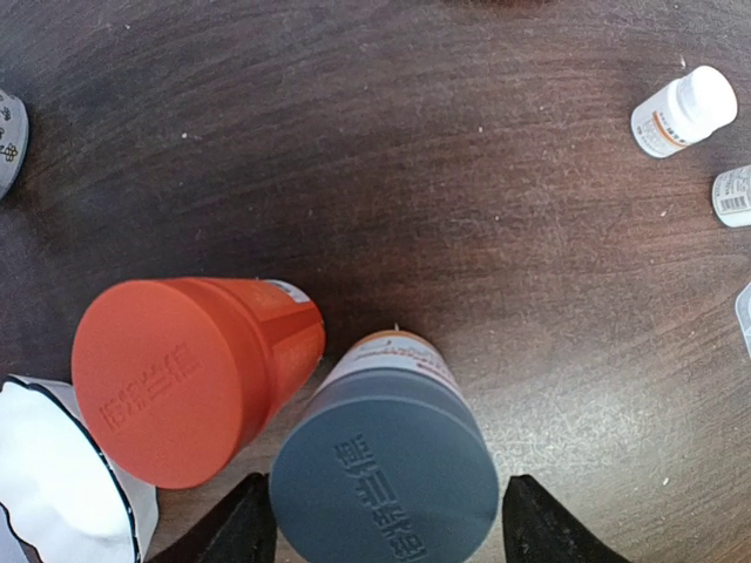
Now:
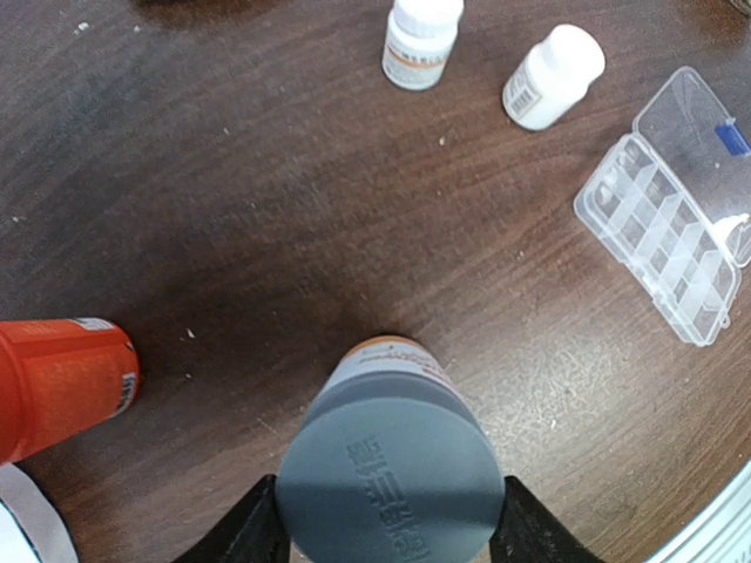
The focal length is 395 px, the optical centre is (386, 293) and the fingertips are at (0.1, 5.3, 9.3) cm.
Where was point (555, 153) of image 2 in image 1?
[735, 251]
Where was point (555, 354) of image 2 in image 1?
[688, 423]
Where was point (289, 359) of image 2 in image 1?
[492, 379]
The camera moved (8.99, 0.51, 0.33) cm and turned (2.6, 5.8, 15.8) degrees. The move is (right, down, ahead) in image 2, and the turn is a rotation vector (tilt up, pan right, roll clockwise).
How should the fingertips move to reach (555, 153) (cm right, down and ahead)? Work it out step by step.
Same point in image 1: (735, 251)
Lens distortion: too large to triangulate
Depth ≈ 19.9 cm
Right of the camera ≈ 9.5 cm
Down from the camera ≈ -7.9 cm
Offset = (right, down, depth) − fingertips = (9.5, -7.9, 19.9) − (0.1, 5.3, 9.3) = (9.4, -13.2, 10.6) cm
Would closing now pinch that exact spot? no
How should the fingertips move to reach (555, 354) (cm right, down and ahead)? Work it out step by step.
Same point in image 1: (688, 423)
Lens distortion: too large to triangulate
Depth ≈ 19.5 cm
Right of the camera ≈ 9.0 cm
Down from the camera ≈ 3.3 cm
Offset = (right, down, depth) − fingertips = (9.0, 3.3, 19.5) − (0.1, 5.3, 9.3) = (8.9, -2.0, 10.2) cm
Would closing now pinch that exact spot? no
